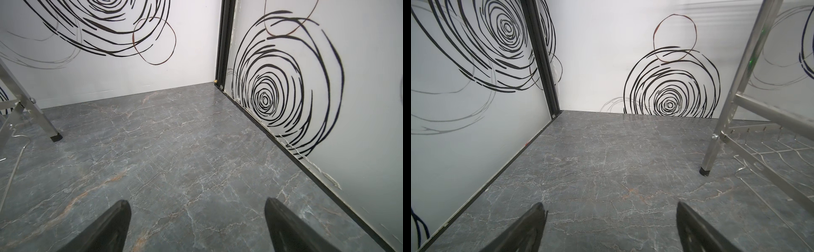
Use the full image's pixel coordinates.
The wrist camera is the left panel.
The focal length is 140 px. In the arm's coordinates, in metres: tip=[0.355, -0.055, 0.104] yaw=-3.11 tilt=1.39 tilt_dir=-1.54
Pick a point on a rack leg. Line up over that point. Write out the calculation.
Rack leg: at (41, 121)
Spot straight below the gripper: (197, 250)
Error right in the image ≈ -0.277 m
Error up in the image ≈ 0.164 m
Image right, in the arm's axes = (cos(yaw), sin(yaw)) = (cos(-3.11), sin(-3.11)) = (-1.000, -0.032)
Image up, in the arm's axes = (-sin(yaw), cos(yaw)) = (0.032, -1.000)
Move = error right × image right + error up × image up = -0.277 × (-1.000, -0.032) + 0.164 × (0.032, -1.000) = (0.282, -0.155) m
New position = tip + move = (0.355, -0.055) + (0.282, -0.155) = (0.637, -0.210) m
Length of the move = √(0.282² + (-0.155)²) = 0.322 m
Lined up before the move (within 0.02 m)? 0.322 ≥ 0.02, so no
